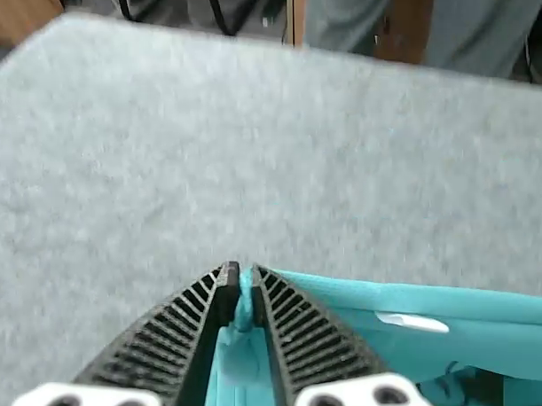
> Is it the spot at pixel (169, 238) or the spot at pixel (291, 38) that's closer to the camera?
That's the spot at pixel (169, 238).
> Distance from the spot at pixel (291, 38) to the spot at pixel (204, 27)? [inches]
Estimated: 19.6 inches.
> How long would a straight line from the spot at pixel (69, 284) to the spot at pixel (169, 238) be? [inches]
Estimated: 3.0 inches.
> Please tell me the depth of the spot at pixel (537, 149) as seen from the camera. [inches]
12.7 inches from the camera.
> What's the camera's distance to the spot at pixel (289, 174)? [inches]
It's 12.8 inches away.
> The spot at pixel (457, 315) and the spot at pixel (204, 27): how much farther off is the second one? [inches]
Just about 56.5 inches.
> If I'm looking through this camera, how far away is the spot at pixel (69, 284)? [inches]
The depth is 11.2 inches.
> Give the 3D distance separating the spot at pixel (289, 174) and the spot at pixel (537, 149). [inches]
My estimate is 7.6 inches.
